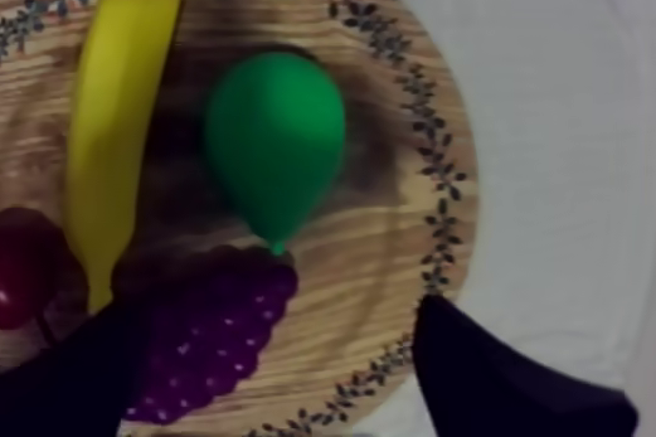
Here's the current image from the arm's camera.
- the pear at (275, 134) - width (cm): 6.2
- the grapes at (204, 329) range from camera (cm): 21.4
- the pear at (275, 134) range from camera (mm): 191
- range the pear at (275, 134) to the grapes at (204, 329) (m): 0.094
